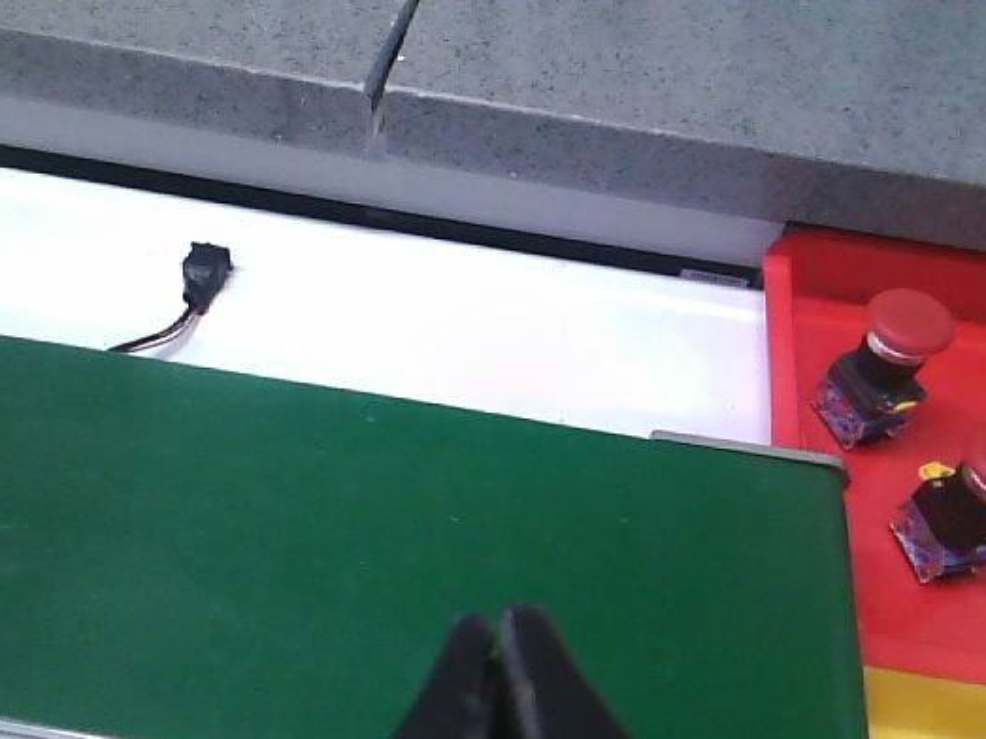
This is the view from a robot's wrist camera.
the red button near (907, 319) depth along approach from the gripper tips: 29.8 centimeters
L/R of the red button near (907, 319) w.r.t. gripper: right
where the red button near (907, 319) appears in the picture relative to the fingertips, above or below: above
